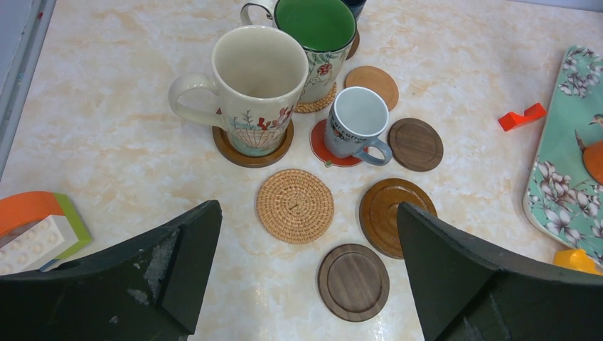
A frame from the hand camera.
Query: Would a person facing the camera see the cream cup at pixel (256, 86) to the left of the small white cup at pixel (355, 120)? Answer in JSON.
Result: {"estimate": "no"}
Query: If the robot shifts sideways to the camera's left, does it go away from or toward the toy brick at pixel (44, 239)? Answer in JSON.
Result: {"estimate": "toward"}
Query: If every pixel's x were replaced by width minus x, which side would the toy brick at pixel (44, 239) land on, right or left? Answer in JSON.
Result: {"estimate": "right"}
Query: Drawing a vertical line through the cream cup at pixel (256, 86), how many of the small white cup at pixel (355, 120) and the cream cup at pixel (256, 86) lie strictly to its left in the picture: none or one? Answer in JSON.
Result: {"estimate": "none"}
